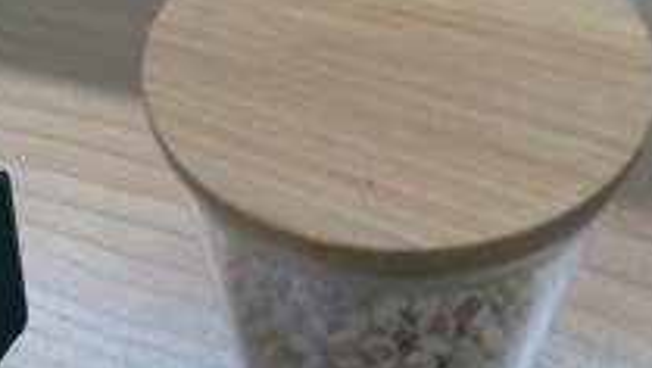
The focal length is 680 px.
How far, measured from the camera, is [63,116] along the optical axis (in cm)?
22.5

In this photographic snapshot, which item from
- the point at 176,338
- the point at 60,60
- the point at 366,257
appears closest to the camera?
the point at 366,257

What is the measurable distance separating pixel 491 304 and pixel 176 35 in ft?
0.216

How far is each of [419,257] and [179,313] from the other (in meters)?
0.109

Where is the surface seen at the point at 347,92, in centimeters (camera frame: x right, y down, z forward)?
(0.3, -1.4, 10.3)

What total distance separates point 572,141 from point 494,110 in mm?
12

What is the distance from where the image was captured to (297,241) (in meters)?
0.090

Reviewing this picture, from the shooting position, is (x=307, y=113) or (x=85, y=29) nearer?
(x=307, y=113)

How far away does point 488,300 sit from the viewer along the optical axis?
10.0 centimetres

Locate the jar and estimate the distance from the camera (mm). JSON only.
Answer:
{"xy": [400, 95], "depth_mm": 102}

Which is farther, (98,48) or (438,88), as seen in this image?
(98,48)

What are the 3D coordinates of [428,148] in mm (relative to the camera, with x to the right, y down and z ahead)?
(14, -5, 96)

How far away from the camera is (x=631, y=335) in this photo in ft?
0.583

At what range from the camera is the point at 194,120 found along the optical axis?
0.100 metres

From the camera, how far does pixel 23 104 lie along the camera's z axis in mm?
229

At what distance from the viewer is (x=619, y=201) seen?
0.203m

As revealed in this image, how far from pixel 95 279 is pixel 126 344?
0.023 metres

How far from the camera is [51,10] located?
26.0cm
